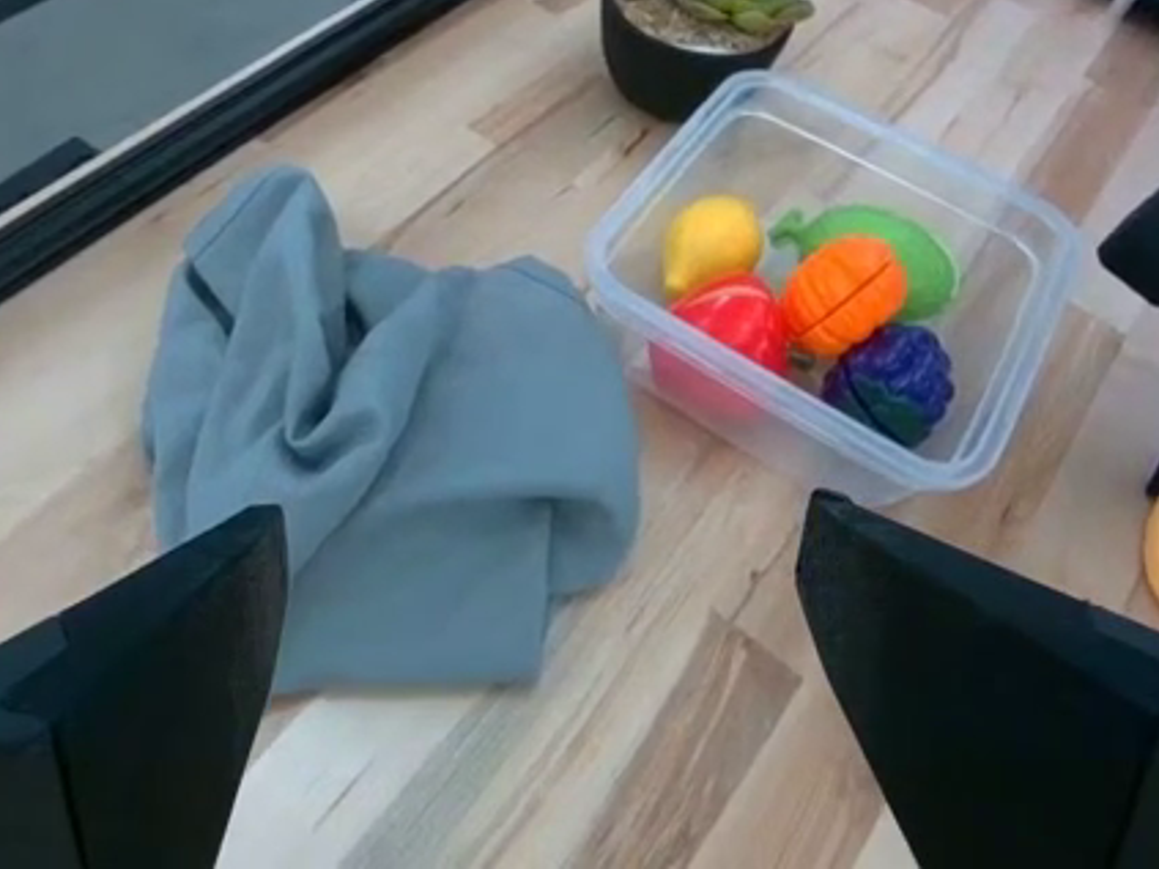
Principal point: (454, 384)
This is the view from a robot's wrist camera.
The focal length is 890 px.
(1) Tell me the x, y and z of the orange toy pumpkin as seen from the camera, in cm, with x forward, y right, z down.
Solution: (35.9, 15.8, -3.6)
